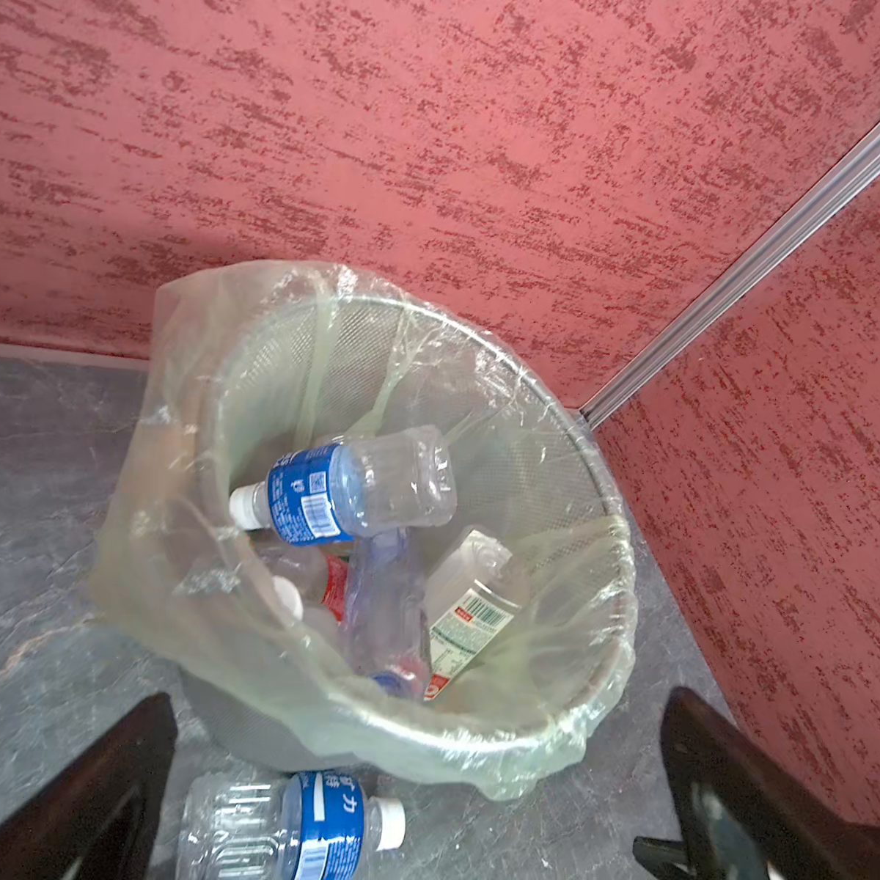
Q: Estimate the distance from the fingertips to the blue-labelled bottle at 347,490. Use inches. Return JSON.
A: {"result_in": 8.2}
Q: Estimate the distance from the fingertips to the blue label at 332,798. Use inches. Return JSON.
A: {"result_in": 13.1}
